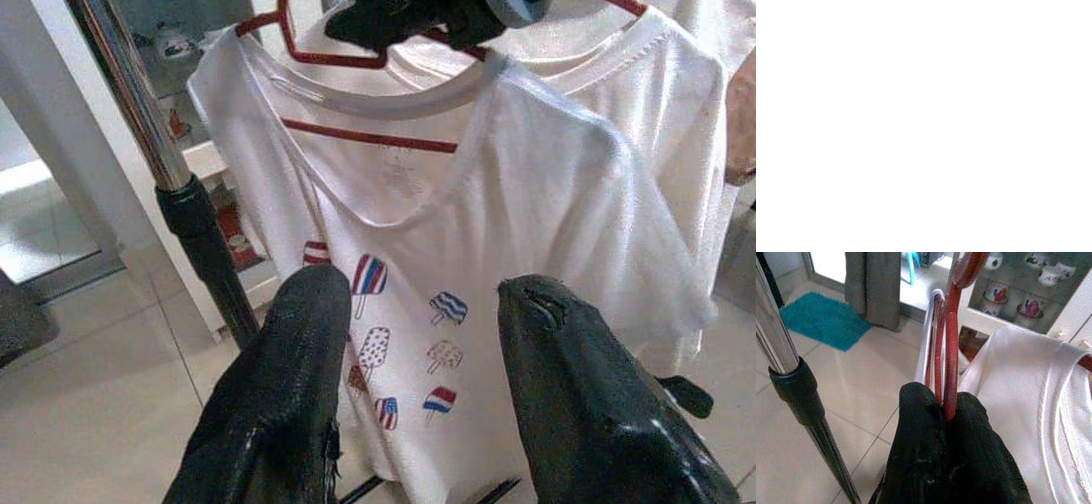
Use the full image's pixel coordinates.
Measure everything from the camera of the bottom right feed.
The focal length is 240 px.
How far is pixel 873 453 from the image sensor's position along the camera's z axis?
0.878m

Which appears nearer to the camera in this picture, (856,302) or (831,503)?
(831,503)

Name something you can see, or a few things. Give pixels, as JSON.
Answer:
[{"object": "red wire hanger", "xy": [947, 328]}]

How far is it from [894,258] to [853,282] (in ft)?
0.781

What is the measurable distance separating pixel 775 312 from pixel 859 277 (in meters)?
1.015

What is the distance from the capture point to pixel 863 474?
32.70 inches

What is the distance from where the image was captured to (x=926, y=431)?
0.218 feet

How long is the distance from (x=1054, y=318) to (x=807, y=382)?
649 millimetres

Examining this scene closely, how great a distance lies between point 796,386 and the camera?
18.0 centimetres

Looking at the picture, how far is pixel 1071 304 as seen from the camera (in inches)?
22.54

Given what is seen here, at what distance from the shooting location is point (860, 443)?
35.22 inches

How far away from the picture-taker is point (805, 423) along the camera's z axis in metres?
0.224

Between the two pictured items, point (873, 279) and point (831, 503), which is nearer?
point (831, 503)

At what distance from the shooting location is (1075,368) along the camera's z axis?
0.177 m

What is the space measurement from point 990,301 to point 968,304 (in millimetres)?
71

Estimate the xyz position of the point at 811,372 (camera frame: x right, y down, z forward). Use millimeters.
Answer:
(-94, -5, 197)

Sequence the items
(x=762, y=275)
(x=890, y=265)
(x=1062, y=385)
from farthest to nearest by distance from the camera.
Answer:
(x=890, y=265) > (x=1062, y=385) > (x=762, y=275)

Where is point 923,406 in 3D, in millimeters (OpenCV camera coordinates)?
(0, 9, 73)
